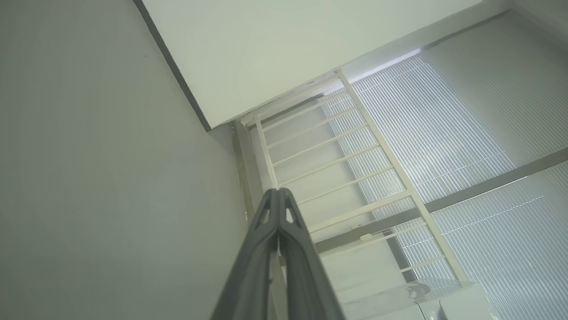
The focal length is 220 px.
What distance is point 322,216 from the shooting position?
138.7cm

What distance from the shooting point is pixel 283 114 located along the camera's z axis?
1.775 m

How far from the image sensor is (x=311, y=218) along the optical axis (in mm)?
1399

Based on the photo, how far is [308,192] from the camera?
4.801ft

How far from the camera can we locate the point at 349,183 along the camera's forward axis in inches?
54.47

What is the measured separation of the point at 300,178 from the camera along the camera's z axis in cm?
150.6

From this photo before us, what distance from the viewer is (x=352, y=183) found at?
1383 mm

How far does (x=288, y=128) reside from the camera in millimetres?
1700

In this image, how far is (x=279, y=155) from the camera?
1.639 metres
